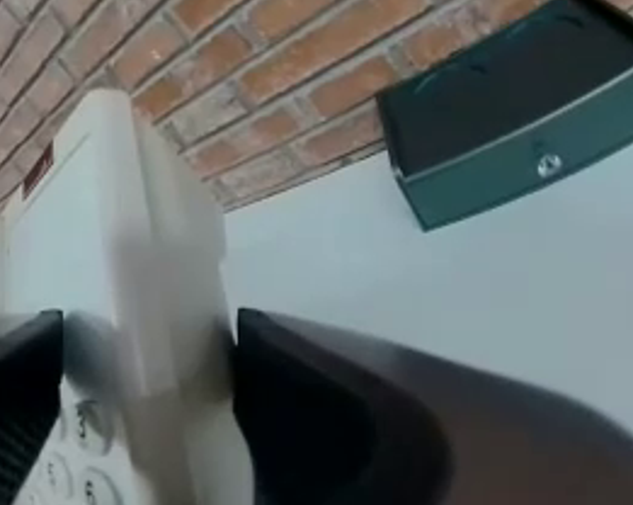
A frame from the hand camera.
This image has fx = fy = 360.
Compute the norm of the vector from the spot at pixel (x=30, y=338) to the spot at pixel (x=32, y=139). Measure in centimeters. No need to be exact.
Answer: 63
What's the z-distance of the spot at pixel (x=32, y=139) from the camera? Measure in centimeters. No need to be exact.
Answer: 49
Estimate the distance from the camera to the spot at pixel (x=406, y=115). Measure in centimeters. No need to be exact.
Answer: 38
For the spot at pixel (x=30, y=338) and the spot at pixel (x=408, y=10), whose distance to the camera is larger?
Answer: spot at pixel (x=408, y=10)
